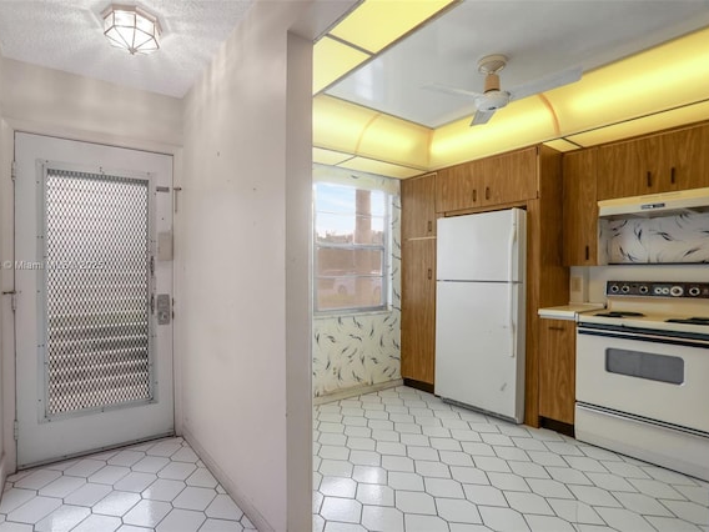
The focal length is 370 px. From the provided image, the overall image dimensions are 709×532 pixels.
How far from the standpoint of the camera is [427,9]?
1.75 metres

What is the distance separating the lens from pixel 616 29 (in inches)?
86.6

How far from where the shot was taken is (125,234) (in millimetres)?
2649

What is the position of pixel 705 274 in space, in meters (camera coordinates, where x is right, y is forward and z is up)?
(2.61, 2.87, -0.06)

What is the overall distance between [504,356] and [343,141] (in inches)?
91.2

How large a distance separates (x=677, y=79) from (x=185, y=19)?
2975 millimetres

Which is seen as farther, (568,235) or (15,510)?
(568,235)

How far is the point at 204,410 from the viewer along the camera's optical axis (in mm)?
2458

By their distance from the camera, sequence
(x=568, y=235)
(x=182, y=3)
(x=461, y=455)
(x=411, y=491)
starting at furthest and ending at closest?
(x=568, y=235) > (x=461, y=455) > (x=411, y=491) > (x=182, y=3)

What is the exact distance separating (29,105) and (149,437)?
2396 millimetres

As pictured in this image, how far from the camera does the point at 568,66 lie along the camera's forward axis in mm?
2617

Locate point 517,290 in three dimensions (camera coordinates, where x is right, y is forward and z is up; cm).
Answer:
(137, 321, -21)

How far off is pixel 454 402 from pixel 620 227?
2147 millimetres

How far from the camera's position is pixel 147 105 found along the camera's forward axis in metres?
2.72

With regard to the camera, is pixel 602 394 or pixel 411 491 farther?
pixel 602 394

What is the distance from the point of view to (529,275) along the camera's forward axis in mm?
3239

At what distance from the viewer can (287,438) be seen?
159 cm

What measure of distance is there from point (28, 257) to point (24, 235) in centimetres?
14

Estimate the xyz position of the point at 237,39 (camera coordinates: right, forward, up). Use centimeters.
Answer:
(-63, 200, 122)

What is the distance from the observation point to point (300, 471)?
161cm

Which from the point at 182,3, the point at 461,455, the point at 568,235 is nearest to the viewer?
the point at 182,3

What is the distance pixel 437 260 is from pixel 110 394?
2997mm
